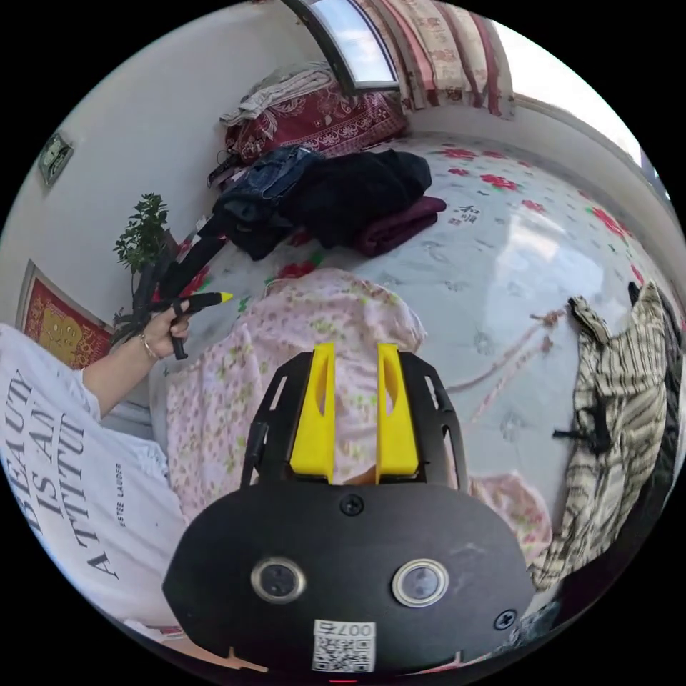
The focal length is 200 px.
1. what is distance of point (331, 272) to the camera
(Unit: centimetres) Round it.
Roughly 38 centimetres.
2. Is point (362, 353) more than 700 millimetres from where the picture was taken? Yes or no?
No.
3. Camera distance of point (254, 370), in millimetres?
Roughly 340 millimetres.
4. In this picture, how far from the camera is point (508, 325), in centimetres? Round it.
Roughly 24 centimetres.
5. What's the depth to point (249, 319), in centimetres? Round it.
Roughly 41 centimetres.
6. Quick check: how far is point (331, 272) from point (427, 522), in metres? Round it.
Roughly 0.40 metres.
